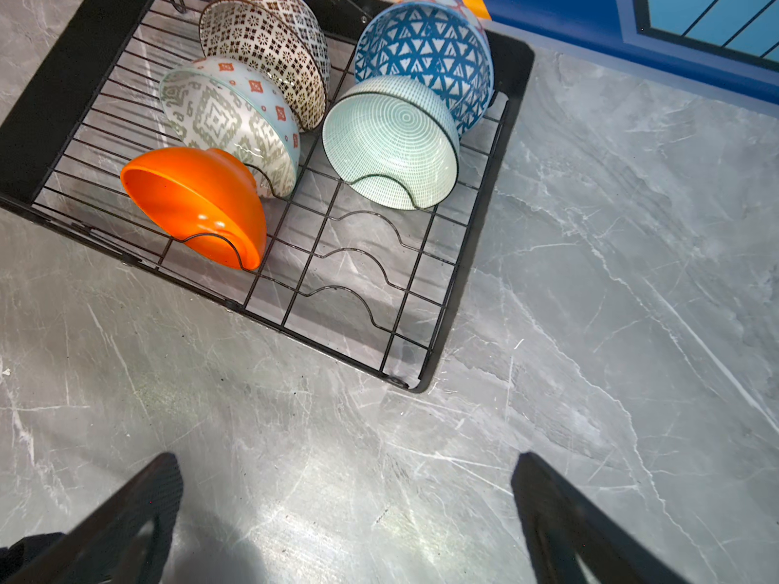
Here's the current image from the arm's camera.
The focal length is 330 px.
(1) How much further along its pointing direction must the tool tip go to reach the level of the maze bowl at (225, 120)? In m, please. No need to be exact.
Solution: 0.28 metres
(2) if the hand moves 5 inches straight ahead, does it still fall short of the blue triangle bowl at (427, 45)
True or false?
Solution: true
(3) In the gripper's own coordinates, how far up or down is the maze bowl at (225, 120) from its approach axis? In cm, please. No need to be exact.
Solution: 8 centimetres up
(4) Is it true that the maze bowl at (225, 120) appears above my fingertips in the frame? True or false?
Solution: true
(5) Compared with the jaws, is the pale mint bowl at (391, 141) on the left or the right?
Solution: right
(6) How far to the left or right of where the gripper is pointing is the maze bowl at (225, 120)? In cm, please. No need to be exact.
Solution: 11 centimetres to the left
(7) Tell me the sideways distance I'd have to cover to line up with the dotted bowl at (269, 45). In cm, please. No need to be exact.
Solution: 6 centimetres to the left
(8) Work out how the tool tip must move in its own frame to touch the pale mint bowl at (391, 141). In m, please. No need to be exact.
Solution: 0.04 metres to the right / 0.06 metres up / 0.24 metres forward
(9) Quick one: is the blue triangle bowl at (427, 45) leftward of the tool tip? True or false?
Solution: false
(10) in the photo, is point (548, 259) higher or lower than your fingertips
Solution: higher
